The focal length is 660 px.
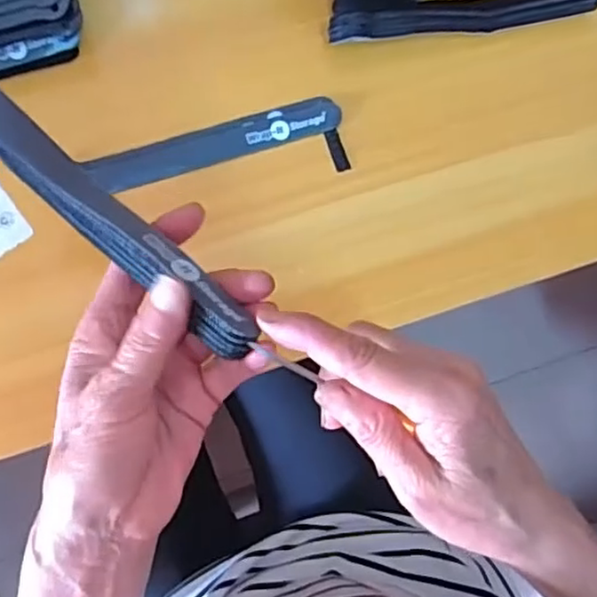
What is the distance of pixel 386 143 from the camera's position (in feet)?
1.52

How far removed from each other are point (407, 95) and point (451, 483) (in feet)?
1.00

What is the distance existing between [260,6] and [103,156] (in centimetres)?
16.1

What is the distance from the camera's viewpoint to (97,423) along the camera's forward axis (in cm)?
24.9

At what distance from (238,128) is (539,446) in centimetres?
67.7

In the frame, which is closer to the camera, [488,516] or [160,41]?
[488,516]

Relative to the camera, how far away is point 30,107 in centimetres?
44.3

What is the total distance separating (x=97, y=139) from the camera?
17.72 inches

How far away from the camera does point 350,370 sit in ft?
0.82

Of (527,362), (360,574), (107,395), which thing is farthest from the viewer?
(527,362)

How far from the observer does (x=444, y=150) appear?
46.9 cm

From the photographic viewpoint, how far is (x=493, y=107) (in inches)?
18.84

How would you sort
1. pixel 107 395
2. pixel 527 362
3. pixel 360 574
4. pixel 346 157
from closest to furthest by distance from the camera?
1. pixel 107 395
2. pixel 360 574
3. pixel 346 157
4. pixel 527 362

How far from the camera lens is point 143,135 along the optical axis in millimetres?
457

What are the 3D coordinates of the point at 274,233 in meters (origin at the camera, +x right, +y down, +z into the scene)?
(-0.017, -0.044, 0.444)

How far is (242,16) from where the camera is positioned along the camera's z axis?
48.3 cm

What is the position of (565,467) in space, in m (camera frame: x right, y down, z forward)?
(0.375, 0.239, 0.926)

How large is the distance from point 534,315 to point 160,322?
0.77m

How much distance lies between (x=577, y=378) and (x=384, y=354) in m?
0.79

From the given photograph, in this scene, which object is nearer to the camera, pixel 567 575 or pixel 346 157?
pixel 567 575

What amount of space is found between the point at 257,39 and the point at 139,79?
90 millimetres

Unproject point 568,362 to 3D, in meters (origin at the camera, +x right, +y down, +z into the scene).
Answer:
(0.387, 0.093, 0.953)
